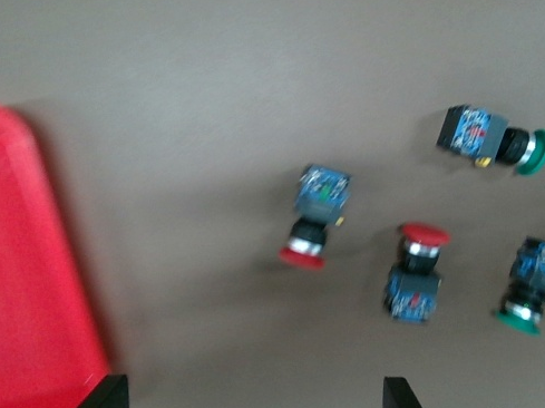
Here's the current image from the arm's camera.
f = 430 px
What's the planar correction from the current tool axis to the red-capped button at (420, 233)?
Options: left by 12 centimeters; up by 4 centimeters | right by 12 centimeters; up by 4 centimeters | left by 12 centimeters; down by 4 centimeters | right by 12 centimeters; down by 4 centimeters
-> right by 12 centimeters; up by 4 centimeters
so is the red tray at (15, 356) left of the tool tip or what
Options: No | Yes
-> Yes
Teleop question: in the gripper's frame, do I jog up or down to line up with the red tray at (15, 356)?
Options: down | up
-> down
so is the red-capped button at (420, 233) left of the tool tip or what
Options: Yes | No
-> No
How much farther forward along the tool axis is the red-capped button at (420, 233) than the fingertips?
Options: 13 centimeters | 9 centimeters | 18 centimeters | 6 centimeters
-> 18 centimeters
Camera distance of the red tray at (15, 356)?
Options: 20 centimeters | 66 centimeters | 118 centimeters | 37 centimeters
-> 37 centimeters
